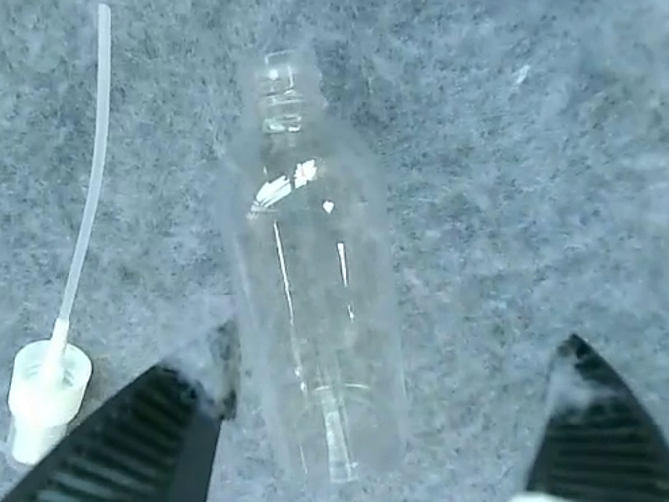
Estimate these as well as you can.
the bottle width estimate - 1.9 inches
